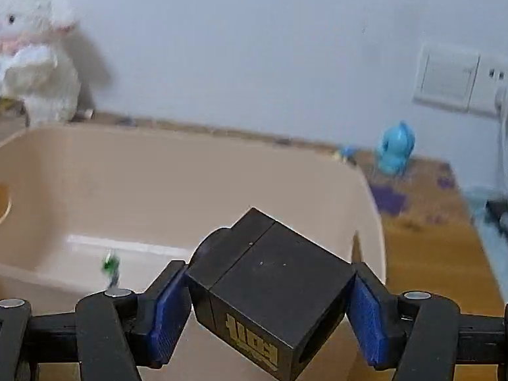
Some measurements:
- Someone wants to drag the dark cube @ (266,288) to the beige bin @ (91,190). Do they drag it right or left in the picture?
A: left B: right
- A: left
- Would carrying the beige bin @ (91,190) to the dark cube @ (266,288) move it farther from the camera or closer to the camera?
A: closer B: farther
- A: closer
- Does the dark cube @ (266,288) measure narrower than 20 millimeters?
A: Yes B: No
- B: No
